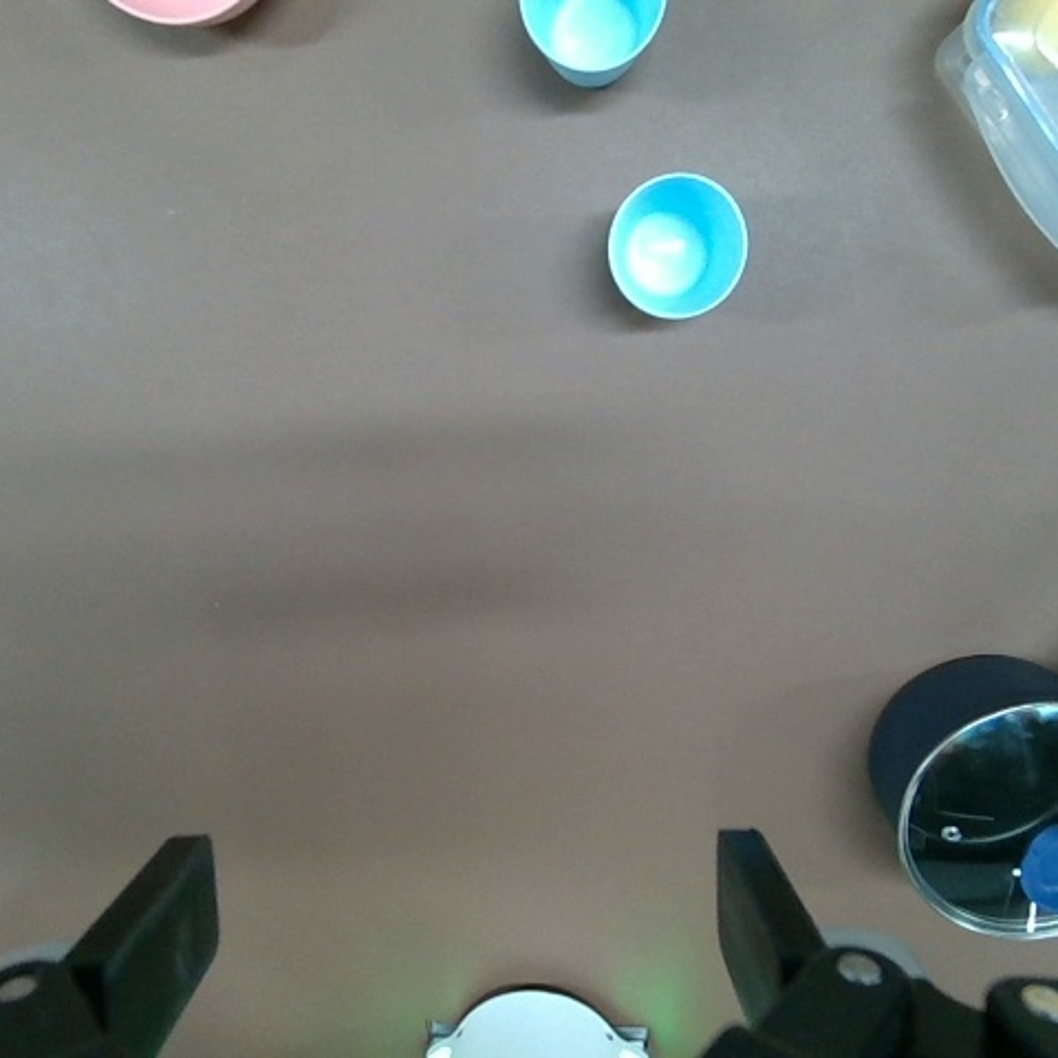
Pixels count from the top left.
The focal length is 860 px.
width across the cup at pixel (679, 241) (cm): 7.9
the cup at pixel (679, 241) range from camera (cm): 52.9
